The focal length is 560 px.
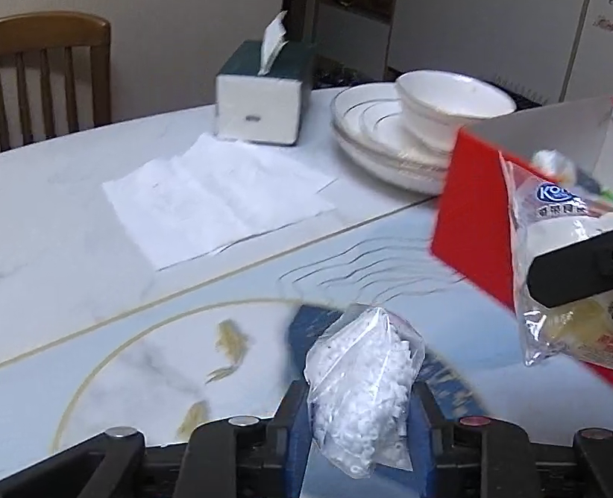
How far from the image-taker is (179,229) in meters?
0.437

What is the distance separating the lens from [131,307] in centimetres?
36.3

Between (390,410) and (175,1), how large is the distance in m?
1.243

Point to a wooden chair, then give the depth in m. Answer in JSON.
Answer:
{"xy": [16, 38], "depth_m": 0.952}

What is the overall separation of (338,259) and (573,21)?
6.362 ft

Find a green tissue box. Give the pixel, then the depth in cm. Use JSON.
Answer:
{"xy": [264, 97], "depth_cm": 54.3}

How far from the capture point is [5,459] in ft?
0.837

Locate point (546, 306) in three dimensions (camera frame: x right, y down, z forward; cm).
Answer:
(7.7, 1.8, 16.7)

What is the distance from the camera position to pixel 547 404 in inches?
12.38

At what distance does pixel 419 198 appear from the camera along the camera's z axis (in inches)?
20.06

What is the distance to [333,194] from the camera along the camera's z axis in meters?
0.499

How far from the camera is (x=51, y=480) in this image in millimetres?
81

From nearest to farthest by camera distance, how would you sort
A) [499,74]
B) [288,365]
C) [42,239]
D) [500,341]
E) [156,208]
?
[288,365] → [500,341] → [42,239] → [156,208] → [499,74]

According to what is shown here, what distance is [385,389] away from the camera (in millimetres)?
142

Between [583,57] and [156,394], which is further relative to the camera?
[583,57]

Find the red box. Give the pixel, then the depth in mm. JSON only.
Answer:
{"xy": [476, 212], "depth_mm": 386}

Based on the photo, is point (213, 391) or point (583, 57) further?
point (583, 57)

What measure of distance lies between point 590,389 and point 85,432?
312 mm

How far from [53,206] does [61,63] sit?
74.5cm

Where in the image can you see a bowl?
(439, 108)

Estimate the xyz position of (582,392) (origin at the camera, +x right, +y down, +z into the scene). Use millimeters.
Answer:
(178, 94, 324)
